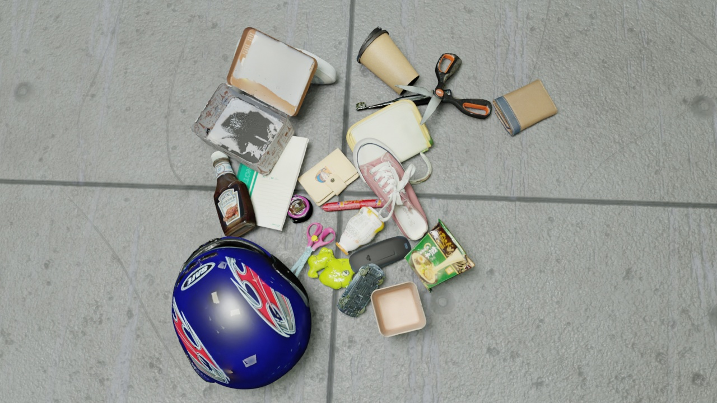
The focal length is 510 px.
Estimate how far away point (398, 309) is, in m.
0.96
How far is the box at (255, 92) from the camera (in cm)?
108.2
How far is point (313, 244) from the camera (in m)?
1.07
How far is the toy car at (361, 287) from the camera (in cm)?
104.8
